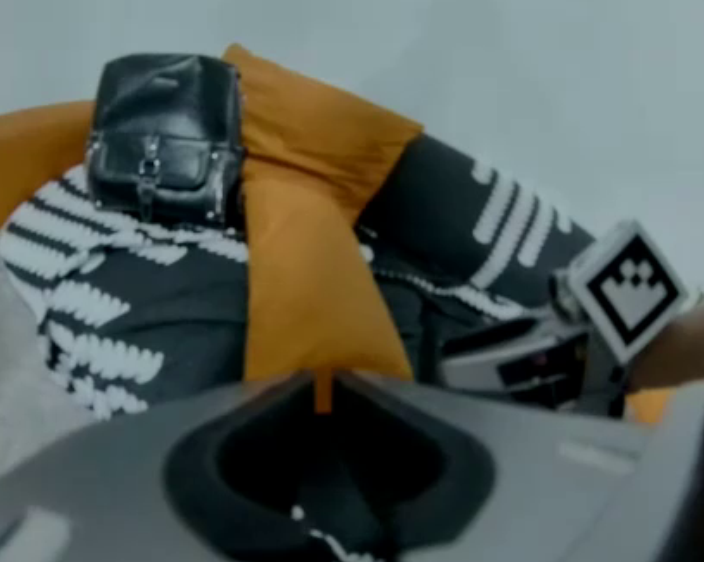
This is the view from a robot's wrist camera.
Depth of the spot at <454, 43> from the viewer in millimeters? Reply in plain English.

It's 449 mm away.

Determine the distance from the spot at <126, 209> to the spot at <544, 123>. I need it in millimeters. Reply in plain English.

Around 904 mm, point to point.

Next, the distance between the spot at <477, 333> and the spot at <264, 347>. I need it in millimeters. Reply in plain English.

203 mm

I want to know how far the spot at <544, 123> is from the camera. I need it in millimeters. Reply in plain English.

Looks like 499 mm.

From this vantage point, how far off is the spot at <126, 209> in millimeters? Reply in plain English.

Roughly 318 mm.

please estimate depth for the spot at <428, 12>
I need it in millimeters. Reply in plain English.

417 mm, roughly.

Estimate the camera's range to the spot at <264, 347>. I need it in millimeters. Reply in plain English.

Roughly 212 mm from the viewpoint.

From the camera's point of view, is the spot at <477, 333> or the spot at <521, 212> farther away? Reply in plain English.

That's the spot at <521, 212>.

